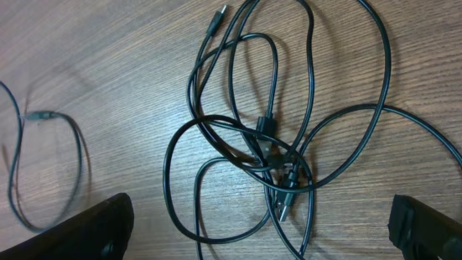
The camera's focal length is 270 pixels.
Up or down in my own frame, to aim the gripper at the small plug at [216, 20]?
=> Go up.
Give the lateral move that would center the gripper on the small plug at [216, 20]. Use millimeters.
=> 42 mm left, more or less.
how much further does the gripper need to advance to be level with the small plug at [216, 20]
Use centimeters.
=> Estimated 16 cm.
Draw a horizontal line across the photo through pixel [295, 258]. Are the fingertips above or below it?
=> The fingertips appear above pixel [295, 258] in the photo.
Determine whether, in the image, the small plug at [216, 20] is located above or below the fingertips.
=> In the image, the small plug at [216, 20] is above the fingertips.
